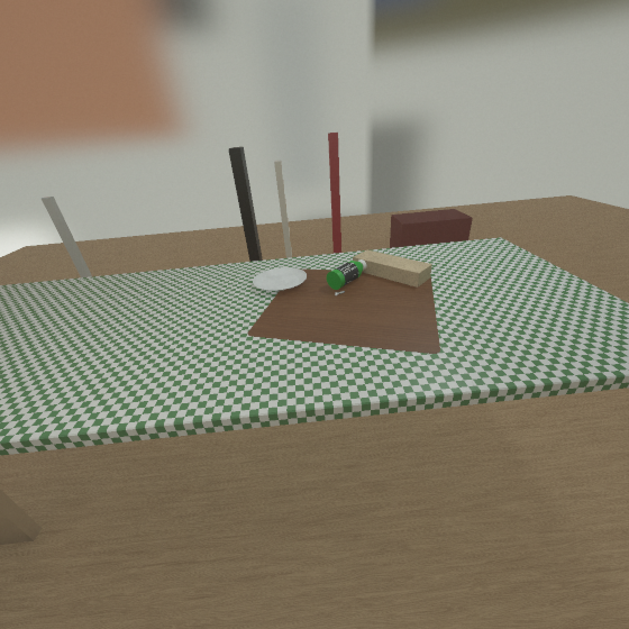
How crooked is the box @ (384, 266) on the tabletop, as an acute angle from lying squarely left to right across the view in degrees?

43 deg

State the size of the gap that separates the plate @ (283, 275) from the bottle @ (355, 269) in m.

0.059 m

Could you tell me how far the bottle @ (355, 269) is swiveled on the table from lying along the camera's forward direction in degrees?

46 deg

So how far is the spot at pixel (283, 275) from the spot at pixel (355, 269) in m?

0.209 m

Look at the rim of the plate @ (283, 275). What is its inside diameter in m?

0.143 m

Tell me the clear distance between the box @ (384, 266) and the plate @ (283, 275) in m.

0.137 m

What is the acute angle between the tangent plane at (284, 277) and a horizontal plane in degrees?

2 deg

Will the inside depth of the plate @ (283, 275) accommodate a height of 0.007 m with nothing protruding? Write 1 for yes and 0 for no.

1

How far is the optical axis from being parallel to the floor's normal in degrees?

59 deg

